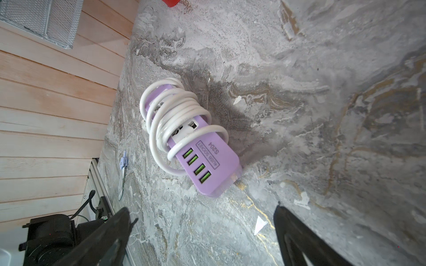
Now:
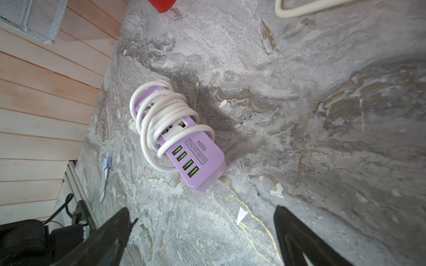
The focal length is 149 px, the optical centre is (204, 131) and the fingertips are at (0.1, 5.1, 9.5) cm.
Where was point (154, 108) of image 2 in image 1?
[163, 109]
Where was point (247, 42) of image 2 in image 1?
[264, 29]
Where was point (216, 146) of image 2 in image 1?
[229, 149]
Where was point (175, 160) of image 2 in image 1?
[185, 163]
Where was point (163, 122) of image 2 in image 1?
[172, 123]
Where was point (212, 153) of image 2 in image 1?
[225, 157]
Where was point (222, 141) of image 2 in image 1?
[236, 142]
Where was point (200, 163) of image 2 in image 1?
[212, 168]
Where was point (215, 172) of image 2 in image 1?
[229, 177]
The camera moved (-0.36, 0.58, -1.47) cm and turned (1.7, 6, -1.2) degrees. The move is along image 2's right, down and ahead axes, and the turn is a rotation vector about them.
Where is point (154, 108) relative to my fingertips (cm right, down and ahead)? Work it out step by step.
In image 1: (163, 109)
Lens distortion: small
Without the rotation = (163, 109) rotated by (-1.7, -6, 1.2) degrees = (146, 112)
Parallax in x = 146 - 154 = -8 px, too small to triangulate
Depth by eye: about 18.1 cm
Right of the camera: about -6.0 cm
Down from the camera: about -2.5 cm
Offset = (right, down, depth) - fingertips = (-6.0, -2.5, 18.1) - (0.1, 5.1, 9.5) = (-6.1, -7.6, 8.6) cm
Between the fingers? no
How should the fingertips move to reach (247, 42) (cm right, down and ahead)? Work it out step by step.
In image 1: (264, 29)
Lens distortion: small
Without the rotation = (264, 29) rotated by (-1.7, -6, 1.2) degrees = (248, 40)
Parallax in y = 40 - 42 = -2 px, too small to triangulate
Depth by eye: about 20.4 cm
Right of the camera: about 5.9 cm
Down from the camera: about -11.3 cm
Offset = (right, down, depth) - fingertips = (5.9, -11.3, 20.4) - (0.1, 5.1, 9.5) = (5.8, -16.4, 10.9) cm
Between the fingers? no
